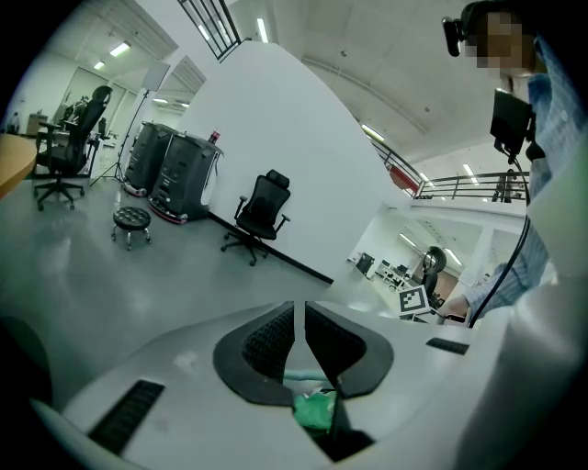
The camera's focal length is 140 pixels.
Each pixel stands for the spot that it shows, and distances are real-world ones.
<question>Tell me the distance between pixel x=216, y=147 and pixel x=231, y=191. Roughly is fine.</question>
<answer>0.7 m</answer>
<question>From the camera's point of view, which is nearer: pixel x=328, y=178 or pixel x=333, y=277?</question>
<answer>Pixel x=328, y=178</answer>
<question>How far away does pixel x=207, y=229 sit from the point where this was shot? Roughly is fine.</question>
<answer>1.8 m</answer>
<question>distance from camera to the office chair at x=263, y=217? Roughly is fine.</question>
<answer>1.9 m</answer>
<question>From this vantage point, how far off is pixel x=248, y=132? Roughly is fine.</question>
<answer>1.7 m</answer>
